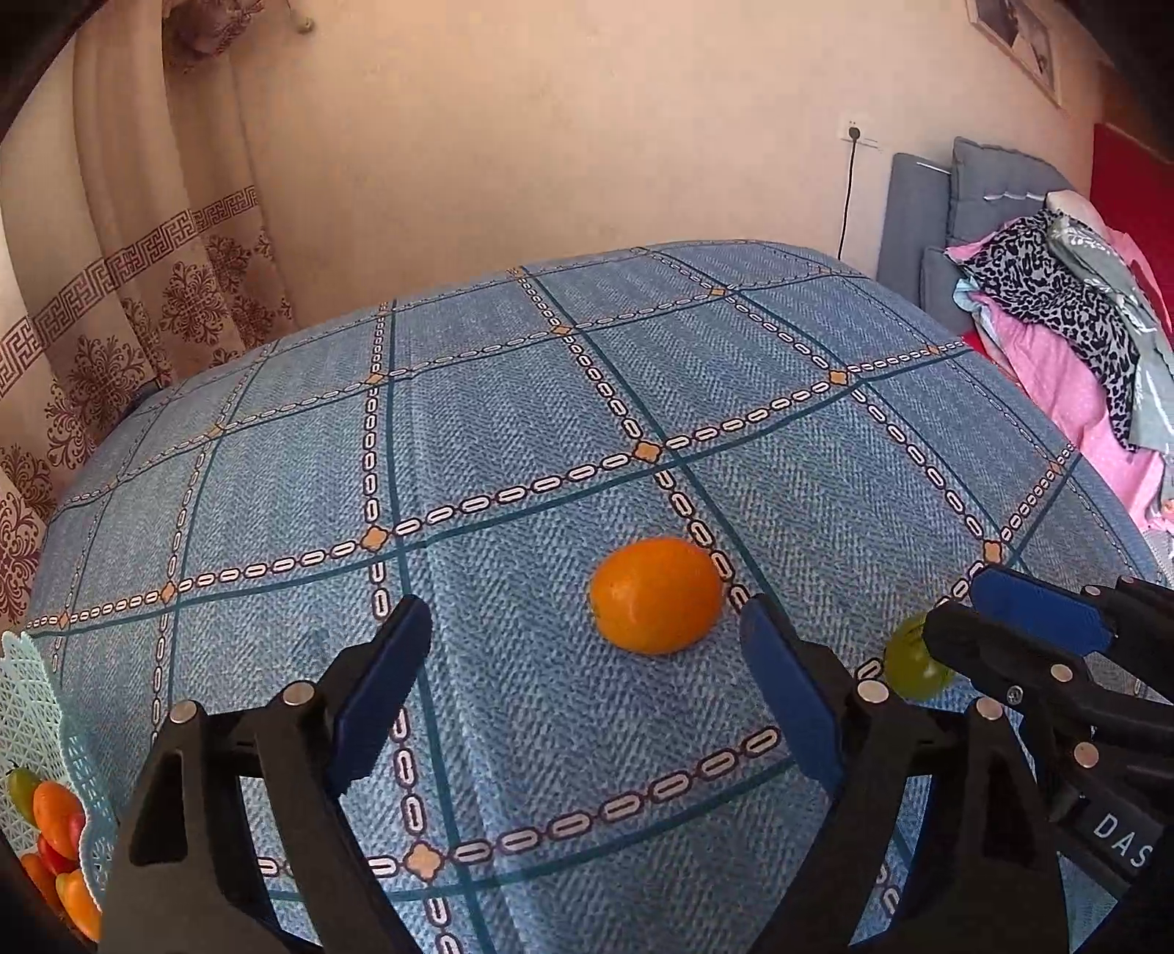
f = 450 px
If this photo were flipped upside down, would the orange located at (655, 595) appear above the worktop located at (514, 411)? yes
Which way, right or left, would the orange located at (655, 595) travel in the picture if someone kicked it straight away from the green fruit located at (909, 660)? left
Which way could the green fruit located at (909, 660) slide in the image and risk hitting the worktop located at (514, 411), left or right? left
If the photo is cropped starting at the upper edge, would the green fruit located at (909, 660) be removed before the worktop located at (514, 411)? no
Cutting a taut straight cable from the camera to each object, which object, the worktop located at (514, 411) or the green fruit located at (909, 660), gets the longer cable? the worktop
